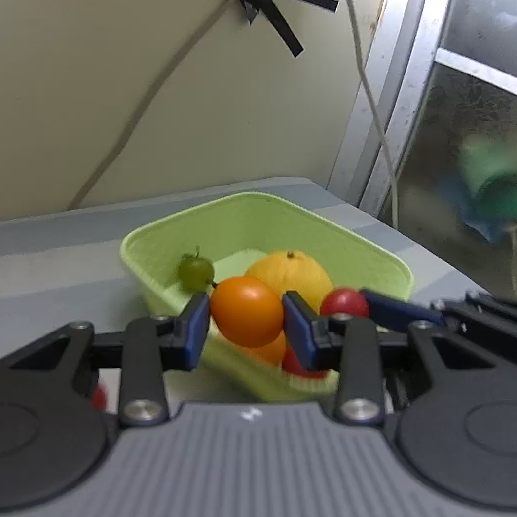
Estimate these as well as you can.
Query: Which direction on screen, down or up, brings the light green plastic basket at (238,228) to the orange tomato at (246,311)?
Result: down
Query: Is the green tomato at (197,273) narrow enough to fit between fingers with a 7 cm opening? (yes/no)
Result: yes
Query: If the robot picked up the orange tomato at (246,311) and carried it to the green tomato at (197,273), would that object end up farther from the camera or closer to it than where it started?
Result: farther
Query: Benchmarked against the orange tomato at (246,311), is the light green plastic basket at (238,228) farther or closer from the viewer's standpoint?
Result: farther
